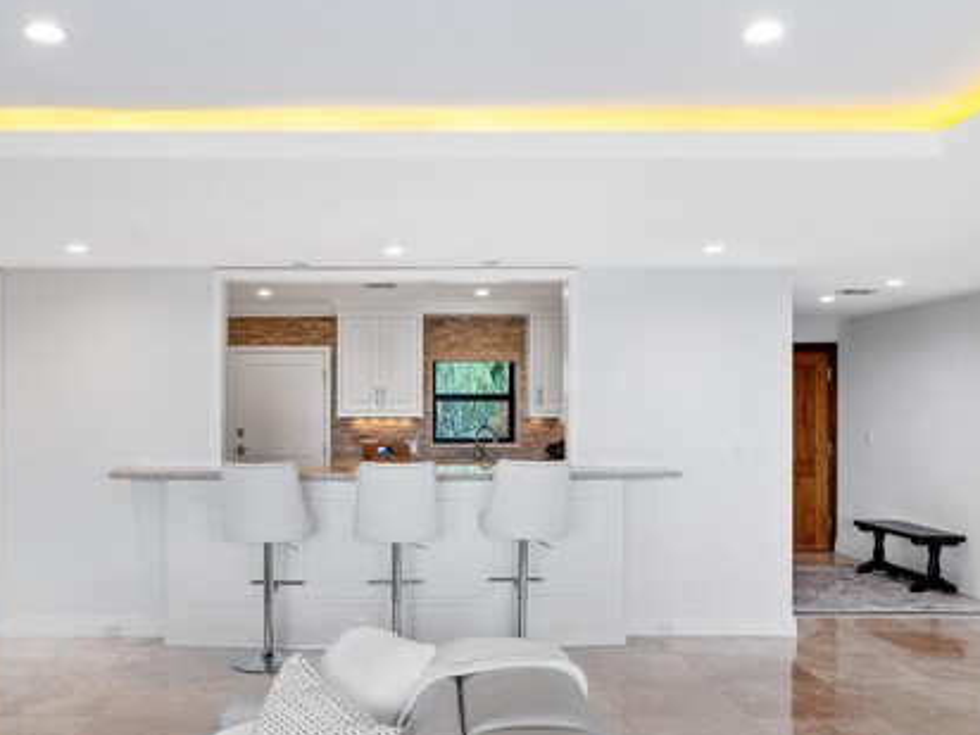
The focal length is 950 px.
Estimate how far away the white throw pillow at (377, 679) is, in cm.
274.2
